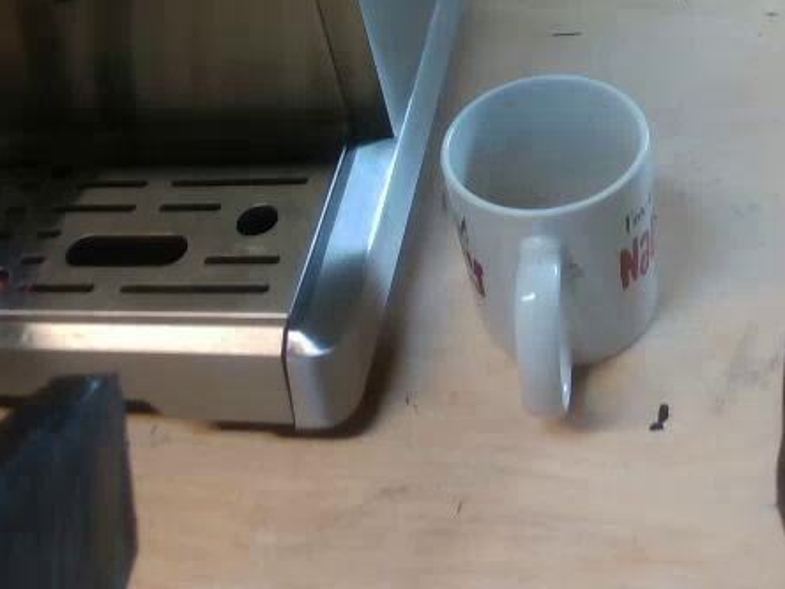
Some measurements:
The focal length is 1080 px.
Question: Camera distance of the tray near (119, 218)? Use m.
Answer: The tray near (119, 218) sits about 0.490 m away.

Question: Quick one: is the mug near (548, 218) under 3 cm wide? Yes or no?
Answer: No

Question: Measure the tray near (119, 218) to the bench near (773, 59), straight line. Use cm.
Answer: Around 34.8 cm, point to point.

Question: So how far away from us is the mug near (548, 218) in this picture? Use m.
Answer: 0.395 m, roughly.

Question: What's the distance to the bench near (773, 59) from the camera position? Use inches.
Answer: Depth: 23.0 in.

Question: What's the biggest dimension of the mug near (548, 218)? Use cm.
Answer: Somewhere around 12.1 cm.

